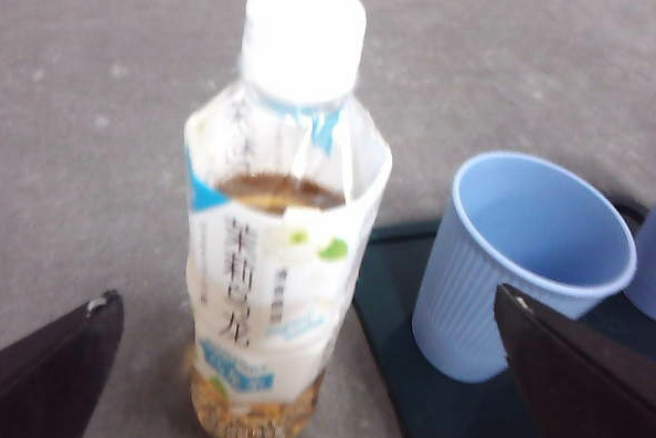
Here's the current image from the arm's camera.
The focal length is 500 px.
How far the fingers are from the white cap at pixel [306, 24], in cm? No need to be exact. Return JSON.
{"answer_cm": 7}

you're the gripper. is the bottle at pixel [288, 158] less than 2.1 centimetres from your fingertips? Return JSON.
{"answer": false}

